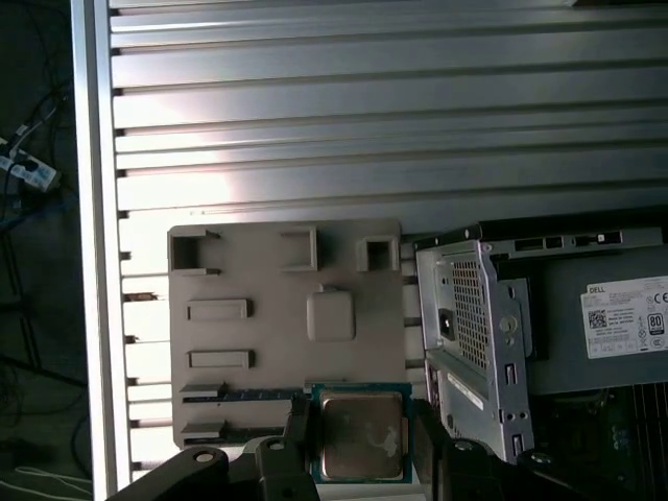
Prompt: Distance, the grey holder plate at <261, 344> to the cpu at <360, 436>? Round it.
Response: 10 inches.

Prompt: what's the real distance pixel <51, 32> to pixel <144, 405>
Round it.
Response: 54 inches.

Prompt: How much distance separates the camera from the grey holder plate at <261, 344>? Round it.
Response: 15 inches.

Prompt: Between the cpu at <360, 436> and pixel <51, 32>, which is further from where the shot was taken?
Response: Pixel <51, 32>.

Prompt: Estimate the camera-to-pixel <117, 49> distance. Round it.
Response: 16 inches.

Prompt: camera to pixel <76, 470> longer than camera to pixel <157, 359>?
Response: Yes.

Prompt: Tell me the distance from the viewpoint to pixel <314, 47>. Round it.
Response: 16 inches.

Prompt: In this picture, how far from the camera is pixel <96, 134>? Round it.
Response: 16 inches.

